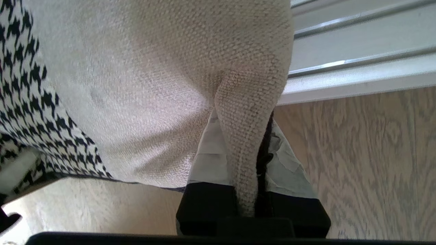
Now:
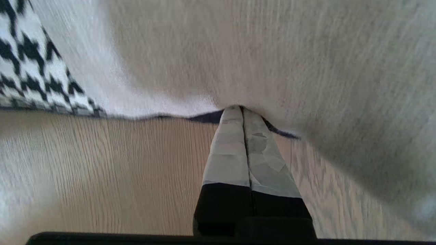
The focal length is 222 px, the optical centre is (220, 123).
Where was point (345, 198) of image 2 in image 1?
[360, 187]
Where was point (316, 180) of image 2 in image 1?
[332, 175]
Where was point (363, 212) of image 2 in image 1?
[380, 199]
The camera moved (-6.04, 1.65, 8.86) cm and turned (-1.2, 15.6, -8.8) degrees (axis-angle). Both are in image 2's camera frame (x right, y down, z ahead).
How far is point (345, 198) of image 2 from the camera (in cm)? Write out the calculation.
In image 1: (360, 187)
Lens distortion: small
With the camera's turn undone = (360, 187) rotated by (1.2, -15.6, 8.8) degrees = (277, 189)
Parallax in x = 277 − 345 = -68 px
Pixels from centre = 277 − 220 = 57 px
Depth = (focal length × move right − pixels from centre × move ahead) ÷ parallax = (222 × (-6.04) − 57 × 8.86) ÷ (-68) = (-1340.88 − 505.02) ÷ (-68) = -1845.9 ÷ (-68) = 27.1 cm
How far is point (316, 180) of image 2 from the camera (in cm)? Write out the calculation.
In image 1: (332, 175)
Lens distortion: small
With the camera's turn undone = (332, 175) rotated by (1.2, -15.6, 8.8) degrees = (256, 177)
Parallax in x = 256 − 316 = -60 px
Pixels from centre = 256 − 220 = 36 px
Depth = (focal length × move right − pixels from centre × move ahead) ÷ parallax = (222 × (-6.04) − 36 × 8.86) ÷ (-60) = (-1340.88 − 318.96) ÷ (-60) = -1659.84 ÷ (-60) = 27.7 cm
